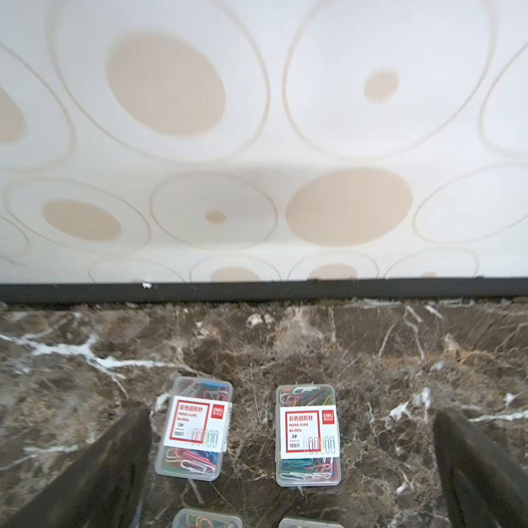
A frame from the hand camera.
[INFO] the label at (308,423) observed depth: 0.257 metres
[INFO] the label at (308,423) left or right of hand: right
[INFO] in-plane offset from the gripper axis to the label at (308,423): right: 0.014 metres, down: 0.147 metres
